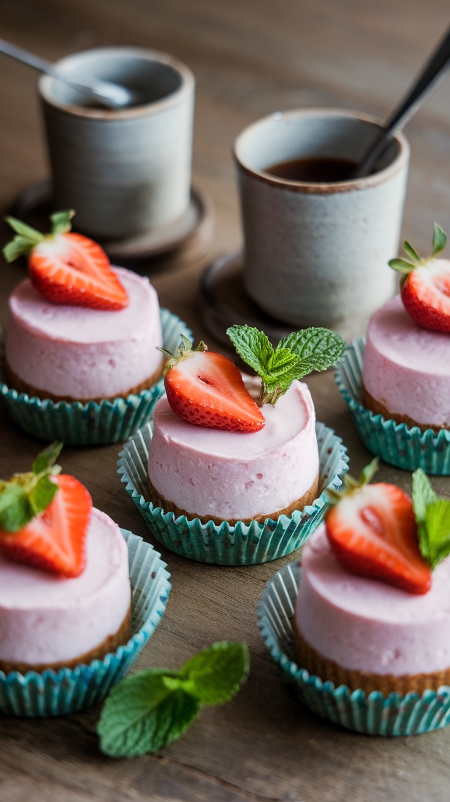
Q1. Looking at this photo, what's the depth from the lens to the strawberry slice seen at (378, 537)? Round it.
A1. 48 centimeters

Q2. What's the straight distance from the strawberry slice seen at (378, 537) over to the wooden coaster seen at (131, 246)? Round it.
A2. 25 centimeters

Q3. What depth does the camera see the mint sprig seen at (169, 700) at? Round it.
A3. 49 centimeters

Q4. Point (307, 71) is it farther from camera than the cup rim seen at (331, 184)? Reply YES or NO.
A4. YES

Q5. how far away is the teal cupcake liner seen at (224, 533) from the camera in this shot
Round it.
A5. 54 centimeters

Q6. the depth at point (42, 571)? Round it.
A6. 49 centimeters

